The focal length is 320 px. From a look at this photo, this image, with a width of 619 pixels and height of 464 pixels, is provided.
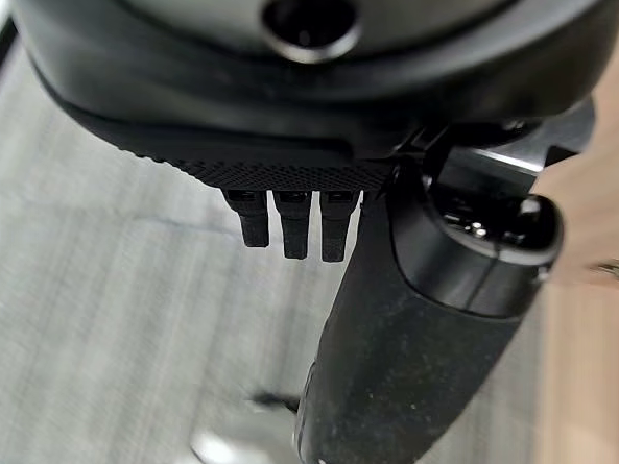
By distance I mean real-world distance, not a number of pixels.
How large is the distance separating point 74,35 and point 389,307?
0.065 meters

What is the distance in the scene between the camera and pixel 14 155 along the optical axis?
56.1 cm

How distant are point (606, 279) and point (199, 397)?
67.9 centimetres

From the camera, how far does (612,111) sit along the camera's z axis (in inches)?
10.23

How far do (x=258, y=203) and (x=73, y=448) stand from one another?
570 millimetres

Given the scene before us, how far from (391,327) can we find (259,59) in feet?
0.167

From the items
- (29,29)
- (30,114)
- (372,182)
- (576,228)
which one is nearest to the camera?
(29,29)

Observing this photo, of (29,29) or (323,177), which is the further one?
(323,177)

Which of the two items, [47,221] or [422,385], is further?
[47,221]

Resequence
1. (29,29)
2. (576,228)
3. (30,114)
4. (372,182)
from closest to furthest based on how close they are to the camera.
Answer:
(29,29)
(372,182)
(576,228)
(30,114)

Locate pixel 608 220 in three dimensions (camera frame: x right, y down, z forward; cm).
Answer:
(36.5, -1.4, 37.2)

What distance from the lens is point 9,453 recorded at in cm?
45.6

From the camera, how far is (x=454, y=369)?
0.191ft

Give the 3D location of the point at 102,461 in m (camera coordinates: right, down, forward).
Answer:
(-0.308, 0.342, 0.462)

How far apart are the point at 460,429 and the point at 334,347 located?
0.577 metres

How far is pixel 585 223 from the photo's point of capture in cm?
39.7

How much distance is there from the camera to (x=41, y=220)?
21.22 inches

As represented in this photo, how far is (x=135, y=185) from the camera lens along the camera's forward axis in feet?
1.854

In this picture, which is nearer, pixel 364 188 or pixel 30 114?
pixel 364 188

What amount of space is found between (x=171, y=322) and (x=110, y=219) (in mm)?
206

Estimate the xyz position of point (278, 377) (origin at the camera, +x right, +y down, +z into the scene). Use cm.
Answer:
(-5.1, 23.7, 50.2)

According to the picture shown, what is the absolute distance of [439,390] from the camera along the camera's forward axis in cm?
6.1

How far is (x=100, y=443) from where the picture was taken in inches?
18.39
